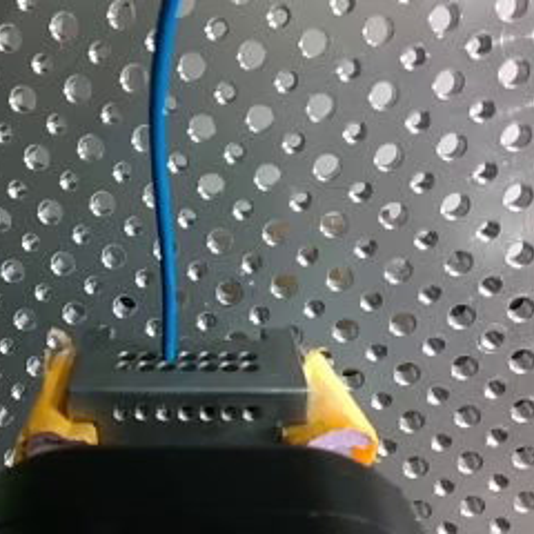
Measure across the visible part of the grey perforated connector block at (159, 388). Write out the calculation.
Physical span ≈ 4.0 cm
Opposite edges: (70, 388), (305, 388)
Span in the image = 305 - 70 = 235 px
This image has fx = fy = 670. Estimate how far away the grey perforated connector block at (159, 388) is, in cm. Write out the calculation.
Distance from the camera = focal length · physical span / span in the image = 670 · 4.0 / 235 = 11.4 cm
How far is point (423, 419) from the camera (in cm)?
25.4
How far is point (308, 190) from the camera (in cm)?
23.2
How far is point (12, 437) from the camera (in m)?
0.28
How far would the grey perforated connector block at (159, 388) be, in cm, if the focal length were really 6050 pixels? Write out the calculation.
Distance from the camera = focal length · physical span / span in the image = 6050 · 4.0 / 235 = 103.0 cm
